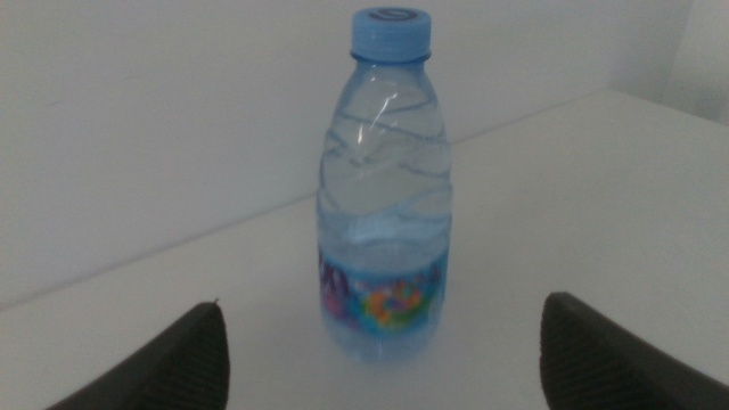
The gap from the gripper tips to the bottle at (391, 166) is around 10 centimetres.
